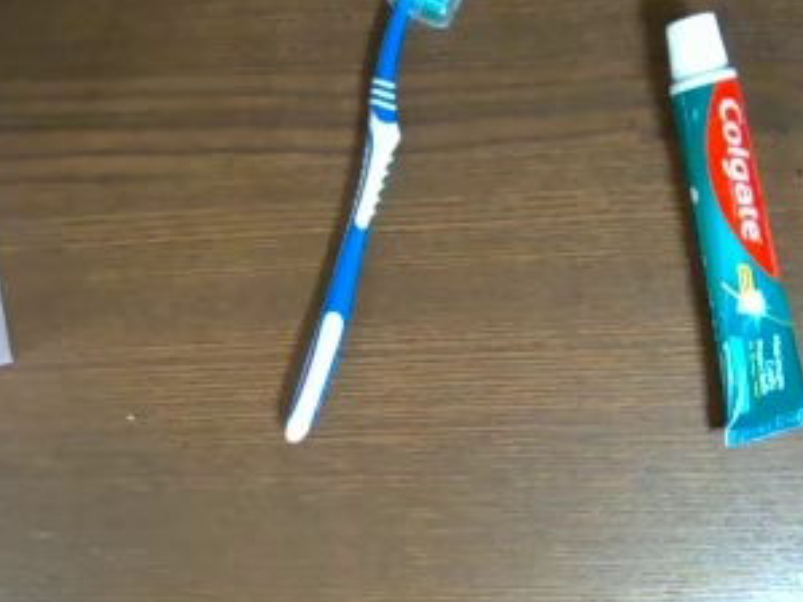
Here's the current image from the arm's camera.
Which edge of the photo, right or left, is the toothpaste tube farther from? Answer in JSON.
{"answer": "left"}
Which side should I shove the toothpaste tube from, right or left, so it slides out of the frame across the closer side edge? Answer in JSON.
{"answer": "left"}
